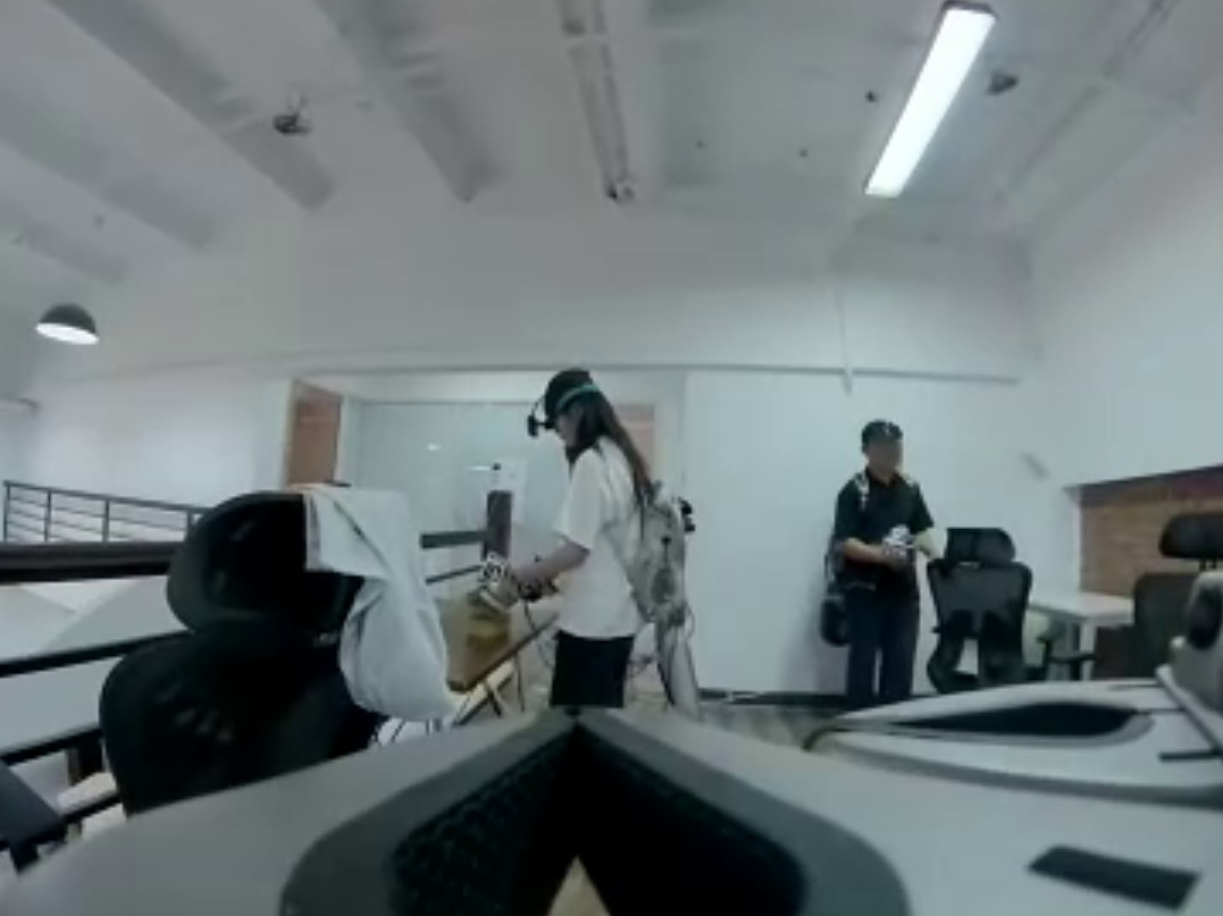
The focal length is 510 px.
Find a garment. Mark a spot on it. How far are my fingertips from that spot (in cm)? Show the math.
Where the fingertips would meet: pixel (605, 692), depth ≈ 11.0 cm
Garment: pixel (597, 515), depth ≈ 151.4 cm
Ahead = object depth - fingertip depth = 151.4 - 11.0 = 140.4 cm
Right of the fingertips ≈ 7.5 cm
Down from the fingertips ≈ 12.6 cm
Straight-line distance = sqrt(ahead^2 + right^2 + down^2) = sqrt(140.4^2 + 7.5^2 + 12.6^2) = 141.2 cm
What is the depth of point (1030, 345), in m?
2.775
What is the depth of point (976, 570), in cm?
177.0
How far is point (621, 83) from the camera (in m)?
2.358
